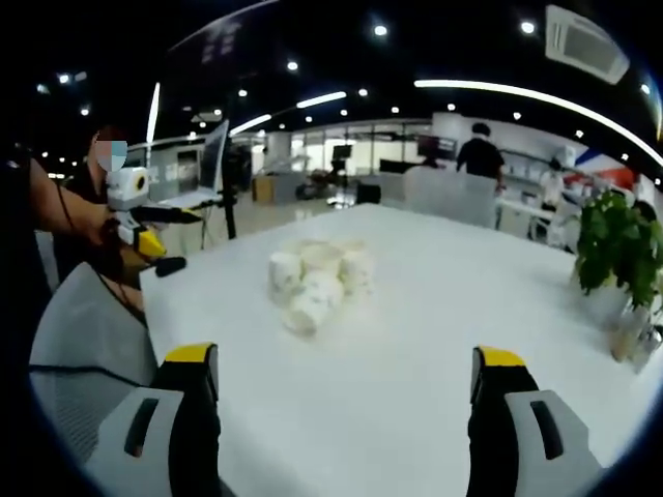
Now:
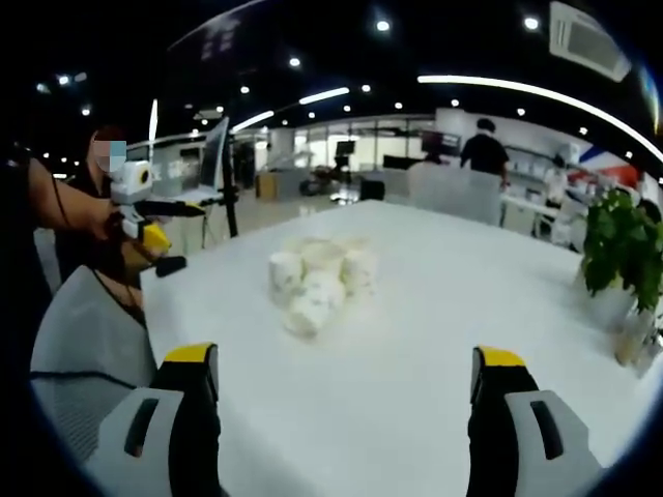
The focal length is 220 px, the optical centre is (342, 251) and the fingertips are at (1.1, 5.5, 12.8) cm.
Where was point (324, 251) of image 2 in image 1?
[323, 251]
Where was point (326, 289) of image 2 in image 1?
[325, 288]
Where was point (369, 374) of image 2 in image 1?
[367, 370]
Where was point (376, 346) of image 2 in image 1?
[374, 343]
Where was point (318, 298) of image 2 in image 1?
[317, 297]
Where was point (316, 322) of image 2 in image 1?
[316, 319]
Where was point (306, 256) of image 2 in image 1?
[305, 256]
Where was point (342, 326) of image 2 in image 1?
[340, 325]
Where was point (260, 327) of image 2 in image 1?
[260, 326]
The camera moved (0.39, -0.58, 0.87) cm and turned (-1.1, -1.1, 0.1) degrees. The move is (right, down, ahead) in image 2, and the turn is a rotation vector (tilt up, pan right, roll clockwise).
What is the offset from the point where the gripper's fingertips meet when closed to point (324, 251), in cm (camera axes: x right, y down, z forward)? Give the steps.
Match in image 1: (323, 251)
Lens distortion: small
Without the rotation = (323, 251) rotated by (1.1, 1.1, -0.1) degrees = (327, 247)
Parallax in y = 247 - 251 = -4 px, too small to triangulate
Depth by eye ≈ 37.4 cm
Right of the camera ≈ -2.9 cm
Down from the camera ≈ -0.1 cm
From the fingertips = (right, down, depth) - fingertips = (-2.9, -0.1, 37.4) - (1.1, 5.5, 12.8) = (-4.0, -5.6, 24.6) cm
If I closed now, would that point be between the fingertips? no
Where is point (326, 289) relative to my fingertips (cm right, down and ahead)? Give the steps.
Match in image 1: (325, 288)
Lens distortion: small
Without the rotation = (325, 288) rotated by (1.1, 1.1, -0.1) degrees = (329, 284)
Parallax in y = 284 - 289 = -5 px, too small to triangulate
Depth by eye ≈ 31.0 cm
Right of the camera = (x - centre x) · depth / focal length = (326 - 342) · 31.0 / 220 = -2.3 cm
Down from the camera = (y - centre y) · depth / focal length = (289 - 251) · 31.0 / 220 = 5.4 cm
From the fingertips = (right, down, depth) - fingertips = (-2.3, 5.4, 31.0) - (1.1, 5.5, 12.8) = (-3.4, -0.1, 18.2) cm
If I closed now, would that point be between the fingertips? no
